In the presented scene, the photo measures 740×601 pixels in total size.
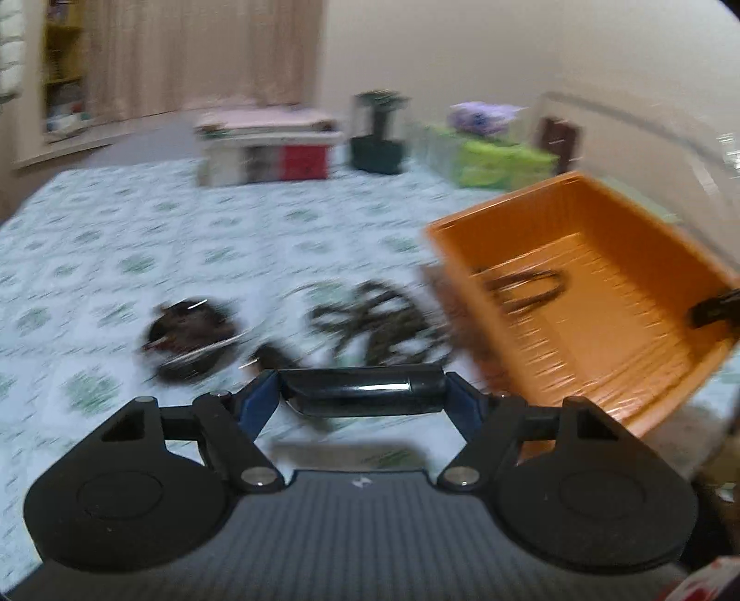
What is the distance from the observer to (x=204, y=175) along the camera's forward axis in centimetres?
54.2

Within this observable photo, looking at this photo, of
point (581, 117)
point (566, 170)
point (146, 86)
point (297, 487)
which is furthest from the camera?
point (146, 86)

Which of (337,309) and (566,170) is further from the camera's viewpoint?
(566,170)

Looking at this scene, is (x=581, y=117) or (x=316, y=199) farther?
(x=581, y=117)

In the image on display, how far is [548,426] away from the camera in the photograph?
8.3cm

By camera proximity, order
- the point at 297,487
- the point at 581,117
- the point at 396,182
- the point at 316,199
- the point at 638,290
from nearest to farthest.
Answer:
the point at 297,487 < the point at 638,290 < the point at 316,199 < the point at 396,182 < the point at 581,117

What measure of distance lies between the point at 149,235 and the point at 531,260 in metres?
0.43

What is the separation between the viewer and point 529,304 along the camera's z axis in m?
0.29

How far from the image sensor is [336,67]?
1.17 meters

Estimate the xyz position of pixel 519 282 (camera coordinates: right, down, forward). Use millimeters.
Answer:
(154, -11, 312)

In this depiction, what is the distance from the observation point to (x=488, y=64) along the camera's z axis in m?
1.29

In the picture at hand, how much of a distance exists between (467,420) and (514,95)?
1830 millimetres

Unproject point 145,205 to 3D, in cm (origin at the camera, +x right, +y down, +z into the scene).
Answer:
(-31.9, -13.1, 42.6)

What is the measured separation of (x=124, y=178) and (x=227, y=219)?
34.3 cm

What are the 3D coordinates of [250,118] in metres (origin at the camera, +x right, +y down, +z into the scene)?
(-0.190, -0.301, 0.516)

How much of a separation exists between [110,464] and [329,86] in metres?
1.45

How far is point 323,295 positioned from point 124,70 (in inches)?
83.15

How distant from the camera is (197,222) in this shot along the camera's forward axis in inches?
15.27

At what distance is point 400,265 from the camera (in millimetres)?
348

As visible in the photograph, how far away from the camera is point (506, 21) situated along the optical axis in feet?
3.79

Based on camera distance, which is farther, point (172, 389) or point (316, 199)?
point (316, 199)

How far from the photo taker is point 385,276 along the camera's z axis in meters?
0.33

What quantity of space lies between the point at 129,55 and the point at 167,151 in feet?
4.78
